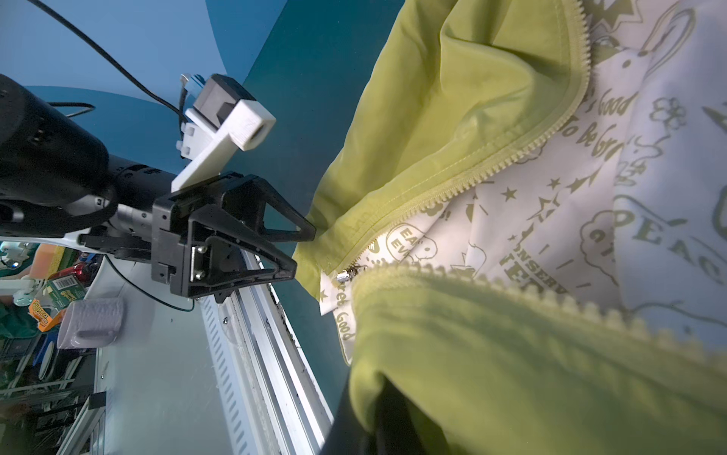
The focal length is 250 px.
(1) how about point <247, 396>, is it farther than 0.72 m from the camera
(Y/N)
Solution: N
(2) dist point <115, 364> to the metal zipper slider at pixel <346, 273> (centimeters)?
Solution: 67.6 cm
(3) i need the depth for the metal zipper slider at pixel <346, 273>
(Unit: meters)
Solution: 0.243 m
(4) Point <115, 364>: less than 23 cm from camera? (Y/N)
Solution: N
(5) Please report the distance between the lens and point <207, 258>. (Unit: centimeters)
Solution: 18.3 cm
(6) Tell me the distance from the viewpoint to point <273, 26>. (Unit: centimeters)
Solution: 54.9 cm
